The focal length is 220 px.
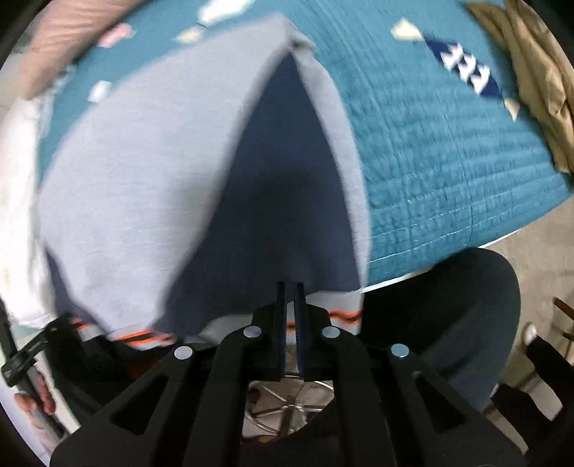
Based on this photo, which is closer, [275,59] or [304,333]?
[304,333]

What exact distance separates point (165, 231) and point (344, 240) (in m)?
0.126

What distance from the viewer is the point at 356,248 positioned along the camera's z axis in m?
0.132

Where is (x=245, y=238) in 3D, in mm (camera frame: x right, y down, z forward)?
(-27, 2, 142)

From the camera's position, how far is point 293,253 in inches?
5.44

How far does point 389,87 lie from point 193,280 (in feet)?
0.648

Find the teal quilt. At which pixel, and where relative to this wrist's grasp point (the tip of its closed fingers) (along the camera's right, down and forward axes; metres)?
(448, 161), offset (0.107, -0.085, -0.016)

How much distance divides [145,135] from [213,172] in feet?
0.252

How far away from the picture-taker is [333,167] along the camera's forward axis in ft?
0.422

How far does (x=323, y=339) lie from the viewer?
0.244 ft

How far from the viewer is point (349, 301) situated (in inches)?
5.32

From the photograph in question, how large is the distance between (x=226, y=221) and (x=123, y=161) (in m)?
0.115

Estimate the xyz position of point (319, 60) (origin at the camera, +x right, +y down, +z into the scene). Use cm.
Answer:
(2.3, -12.4, 12.1)

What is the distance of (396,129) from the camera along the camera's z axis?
118 millimetres

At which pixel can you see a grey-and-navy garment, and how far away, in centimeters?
[150,172], 14.3 centimeters

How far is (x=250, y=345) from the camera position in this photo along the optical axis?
0.236 ft

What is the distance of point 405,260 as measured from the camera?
128mm

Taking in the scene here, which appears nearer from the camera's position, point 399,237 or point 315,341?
point 315,341

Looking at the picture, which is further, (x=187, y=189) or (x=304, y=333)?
(x=187, y=189)
